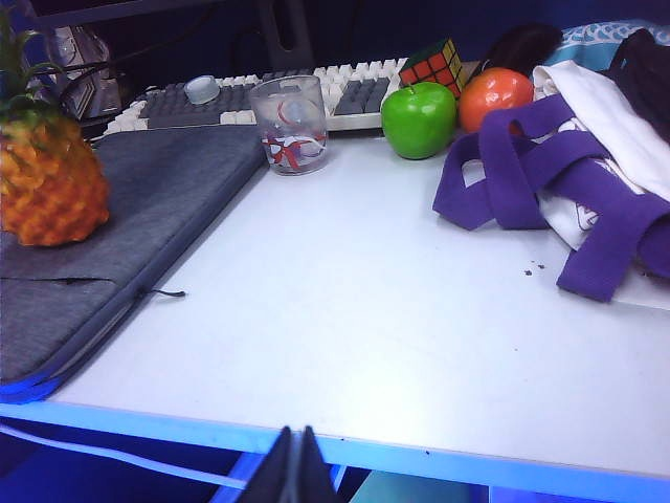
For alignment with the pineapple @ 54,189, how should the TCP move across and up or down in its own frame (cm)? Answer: 24.4 cm to the left; 8.9 cm down.
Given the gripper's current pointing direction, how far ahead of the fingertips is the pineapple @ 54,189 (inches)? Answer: ~12.2 in.
